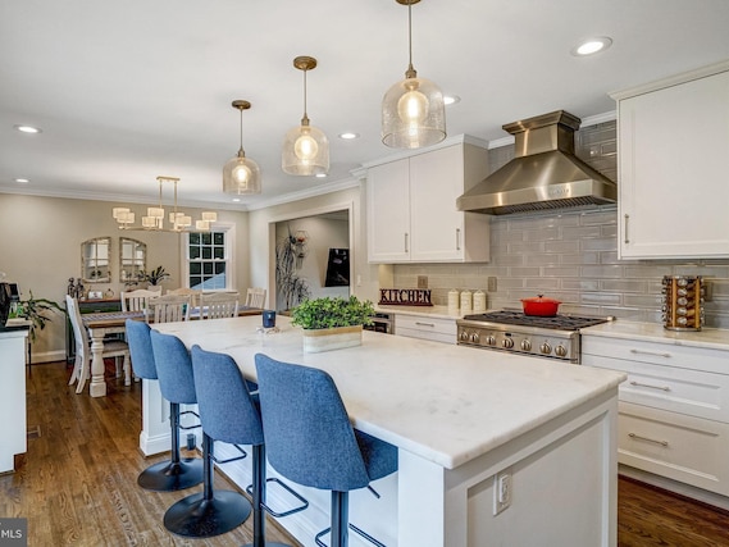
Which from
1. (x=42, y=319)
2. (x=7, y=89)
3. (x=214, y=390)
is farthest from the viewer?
(x=42, y=319)

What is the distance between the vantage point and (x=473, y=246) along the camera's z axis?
3823mm

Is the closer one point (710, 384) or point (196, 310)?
point (710, 384)

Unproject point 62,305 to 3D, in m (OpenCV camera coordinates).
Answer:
(-4.21, 0.45, 6.08)

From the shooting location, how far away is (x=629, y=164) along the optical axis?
2817mm

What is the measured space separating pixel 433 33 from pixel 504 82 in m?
0.76

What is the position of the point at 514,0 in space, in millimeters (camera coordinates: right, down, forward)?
(611, -1116, 1856)

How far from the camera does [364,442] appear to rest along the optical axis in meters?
1.34

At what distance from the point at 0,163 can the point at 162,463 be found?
375cm

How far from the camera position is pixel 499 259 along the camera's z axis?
395cm

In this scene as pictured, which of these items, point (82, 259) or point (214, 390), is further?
point (82, 259)

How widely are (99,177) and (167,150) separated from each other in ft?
5.74

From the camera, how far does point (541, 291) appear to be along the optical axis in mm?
3656

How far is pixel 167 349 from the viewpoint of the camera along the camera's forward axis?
2.01 m

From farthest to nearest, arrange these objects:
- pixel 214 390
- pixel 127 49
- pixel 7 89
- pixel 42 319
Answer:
pixel 42 319 > pixel 7 89 > pixel 127 49 > pixel 214 390

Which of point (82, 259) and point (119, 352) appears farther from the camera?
point (82, 259)

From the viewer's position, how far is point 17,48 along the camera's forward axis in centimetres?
213

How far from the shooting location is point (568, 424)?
1391mm

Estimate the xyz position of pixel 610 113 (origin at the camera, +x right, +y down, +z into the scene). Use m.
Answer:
(1.69, -1.11, 3.16)

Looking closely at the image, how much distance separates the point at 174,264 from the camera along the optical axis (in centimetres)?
707

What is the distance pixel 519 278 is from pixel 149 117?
3.13m

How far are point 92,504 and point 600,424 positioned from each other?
2469 millimetres

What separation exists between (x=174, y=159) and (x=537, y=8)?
3.60 meters
